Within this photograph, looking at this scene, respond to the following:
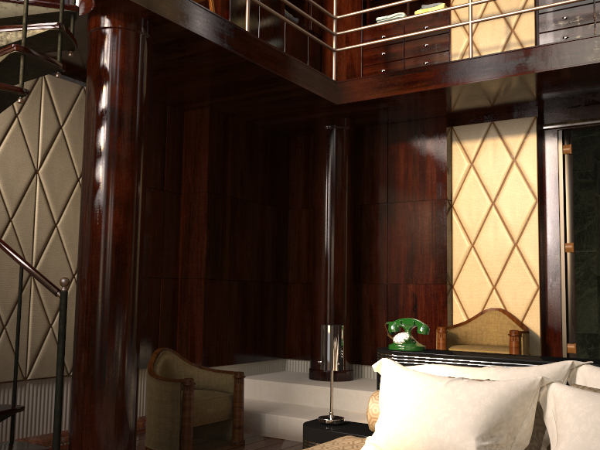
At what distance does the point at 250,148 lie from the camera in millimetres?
5247

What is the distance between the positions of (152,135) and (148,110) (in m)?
1.35

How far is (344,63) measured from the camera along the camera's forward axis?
224 inches

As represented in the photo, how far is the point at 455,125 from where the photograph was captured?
5.12m

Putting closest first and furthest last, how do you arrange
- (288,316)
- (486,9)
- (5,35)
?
1. (5,35)
2. (486,9)
3. (288,316)

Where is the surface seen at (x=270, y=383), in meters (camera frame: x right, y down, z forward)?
(-0.21, 1.12, 4.83)

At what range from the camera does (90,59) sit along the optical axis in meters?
3.28

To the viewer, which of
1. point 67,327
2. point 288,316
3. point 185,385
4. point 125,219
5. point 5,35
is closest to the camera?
point 5,35

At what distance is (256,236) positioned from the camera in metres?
5.27

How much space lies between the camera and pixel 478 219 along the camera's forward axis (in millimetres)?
4921

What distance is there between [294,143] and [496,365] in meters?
3.45

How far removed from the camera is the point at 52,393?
3.92 meters

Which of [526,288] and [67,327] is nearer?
[67,327]

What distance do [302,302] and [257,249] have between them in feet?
2.01

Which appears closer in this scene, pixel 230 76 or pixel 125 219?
pixel 125 219

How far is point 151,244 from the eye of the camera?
4619mm

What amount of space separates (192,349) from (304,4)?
302 centimetres

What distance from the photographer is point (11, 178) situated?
3.72 m

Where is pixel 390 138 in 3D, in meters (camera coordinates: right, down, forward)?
(0.69, -0.66, 5.25)

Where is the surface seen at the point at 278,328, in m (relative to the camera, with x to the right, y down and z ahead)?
(-0.17, 0.83, 5.47)

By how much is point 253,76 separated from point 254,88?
234mm

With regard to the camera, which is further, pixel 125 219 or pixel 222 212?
pixel 222 212

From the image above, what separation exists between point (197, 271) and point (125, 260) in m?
1.60
